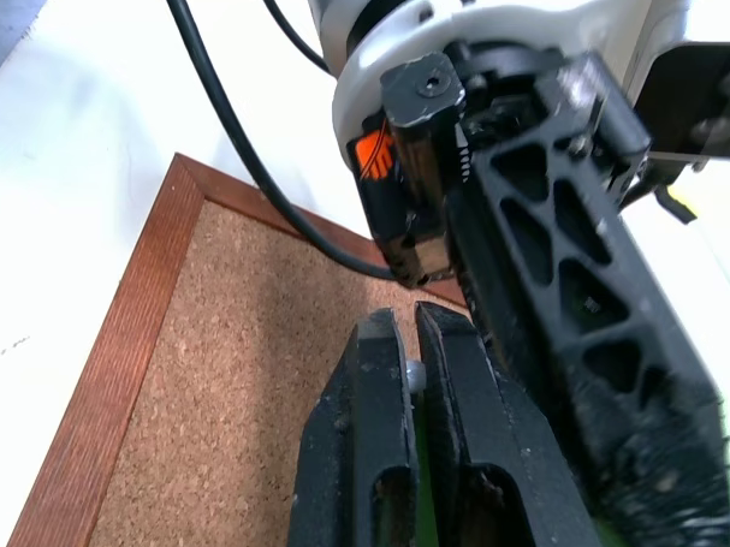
<question>What's the camera's distance to pixel (556, 125) (inches)?</question>
<answer>About 3.5 in</answer>
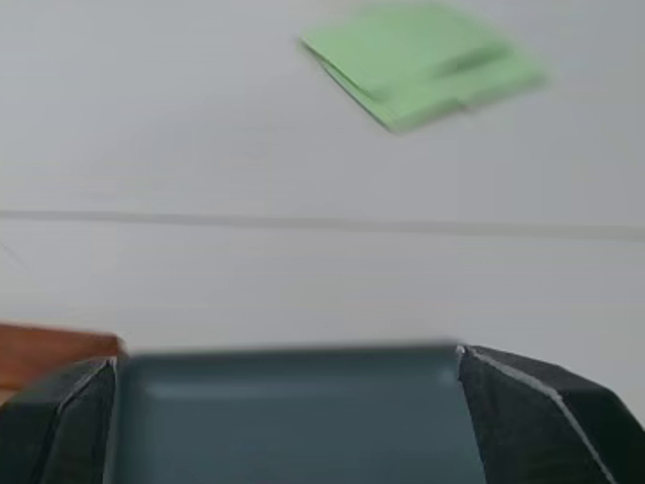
<question>What's the camera's distance to pixel (521, 429) (inches)?</question>
<answer>About 3.4 in</answer>
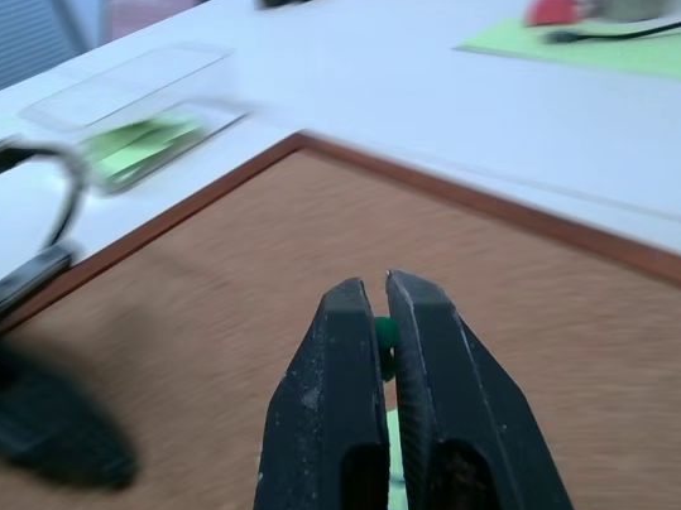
<question>What's the camera's distance to pixel (528, 332) (inches)?</question>
<answer>About 7.8 in</answer>
